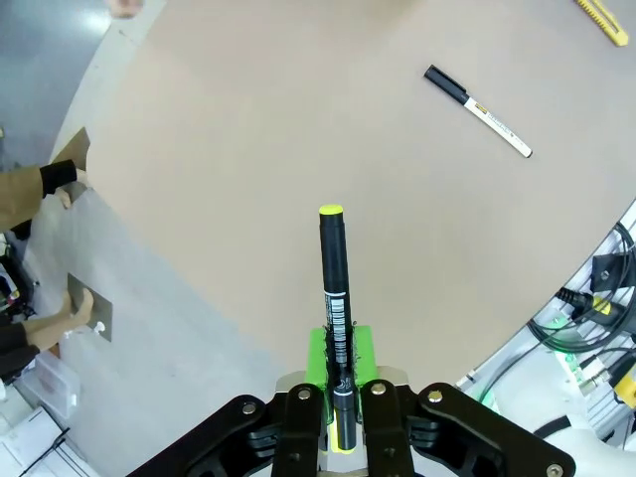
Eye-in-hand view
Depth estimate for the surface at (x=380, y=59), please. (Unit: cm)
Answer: It's about 33.5 centimetres away.
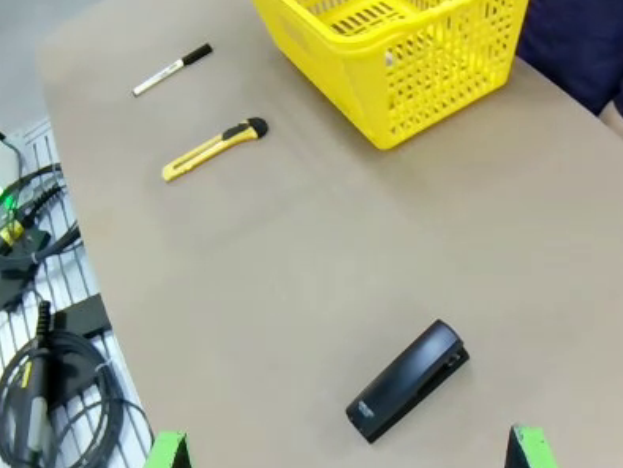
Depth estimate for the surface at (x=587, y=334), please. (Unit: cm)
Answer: It's about 47.9 centimetres away.
